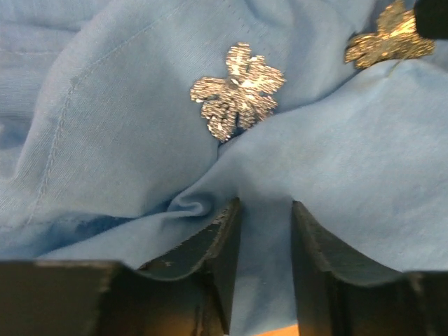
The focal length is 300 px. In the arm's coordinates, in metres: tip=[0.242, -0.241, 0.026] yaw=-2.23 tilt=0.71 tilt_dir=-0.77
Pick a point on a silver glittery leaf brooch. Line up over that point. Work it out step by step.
Silver glittery leaf brooch: pixel (235, 97)
Spot straight below the gripper: (265, 206)
Error right in the picture ~ -0.015 m
Error up in the picture ~ 0.050 m
Picture right, in the arm's axes = (cos(yaw), sin(yaw)) = (cos(-2.23), sin(-2.23)) = (-0.612, -0.790)
Picture up, in the arm's axes = (-sin(yaw), cos(yaw)) = (0.790, -0.612)
Move = error right * picture right + error up * picture up = -0.015 * (-0.612, -0.790) + 0.050 * (0.790, -0.612) = (0.049, -0.019) m
Target = tip + move = (0.242, -0.241) + (0.049, -0.019) = (0.291, -0.260) m
Length of the move = sqrt(0.049**2 + (-0.019)**2) = 0.053 m
Lined up before the move (within 0.02 m)? 0.053 >= 0.02, so no
